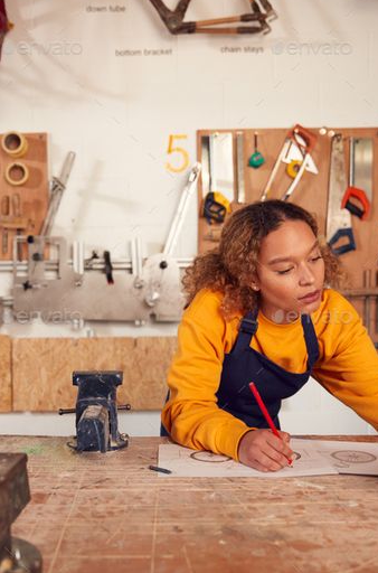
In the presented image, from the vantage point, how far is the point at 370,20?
336 centimetres

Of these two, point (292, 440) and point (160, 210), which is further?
point (160, 210)

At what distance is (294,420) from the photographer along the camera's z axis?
11.0ft

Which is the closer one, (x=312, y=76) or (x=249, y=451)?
(x=249, y=451)

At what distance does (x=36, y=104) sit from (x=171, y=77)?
789 millimetres

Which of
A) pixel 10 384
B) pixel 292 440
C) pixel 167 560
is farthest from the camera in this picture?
pixel 10 384

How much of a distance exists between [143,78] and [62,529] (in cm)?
281

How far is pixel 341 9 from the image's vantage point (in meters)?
3.34

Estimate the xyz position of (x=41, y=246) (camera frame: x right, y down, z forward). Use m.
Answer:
(-0.83, -0.22, 3.22)

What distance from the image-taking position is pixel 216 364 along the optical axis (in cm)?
178

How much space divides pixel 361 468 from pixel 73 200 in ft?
7.90

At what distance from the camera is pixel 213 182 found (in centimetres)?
330

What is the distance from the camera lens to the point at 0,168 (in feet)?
10.8

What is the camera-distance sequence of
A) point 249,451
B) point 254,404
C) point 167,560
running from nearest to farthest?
point 167,560 → point 249,451 → point 254,404

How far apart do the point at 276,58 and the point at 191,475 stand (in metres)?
2.68

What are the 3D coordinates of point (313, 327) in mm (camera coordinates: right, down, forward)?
(401, 133, 1854)

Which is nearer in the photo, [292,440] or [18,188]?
[292,440]

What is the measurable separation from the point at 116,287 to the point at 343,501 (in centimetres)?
224

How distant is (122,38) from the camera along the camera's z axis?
10.9 feet

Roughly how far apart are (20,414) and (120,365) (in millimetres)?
662

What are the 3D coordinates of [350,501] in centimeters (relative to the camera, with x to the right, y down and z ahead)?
(33, 44, 117)

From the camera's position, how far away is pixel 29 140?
3293 millimetres

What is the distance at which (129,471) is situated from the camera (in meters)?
1.36
